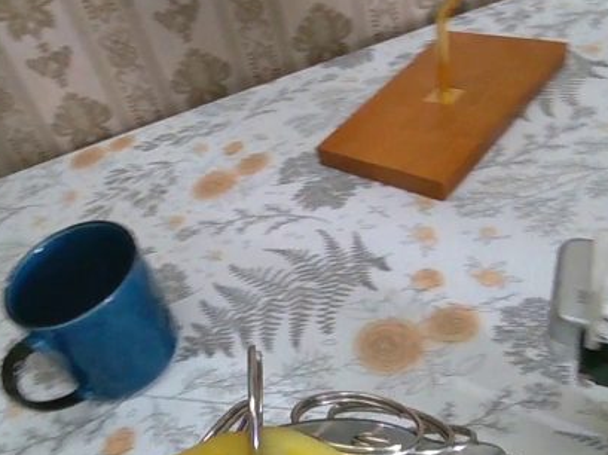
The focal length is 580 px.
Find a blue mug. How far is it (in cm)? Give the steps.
Location: (124, 342)
Edges: (64, 229), (96, 399)
Apparent size = √((96 - 64)² + (399 - 229)²) = 173 px
True size ≈ 11.2 cm
Depth = focal length · true size / apparent size = 580 · 11.2 / 173 = 37.5 cm
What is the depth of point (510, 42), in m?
0.528
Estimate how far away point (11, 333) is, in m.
0.459
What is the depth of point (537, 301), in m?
0.345
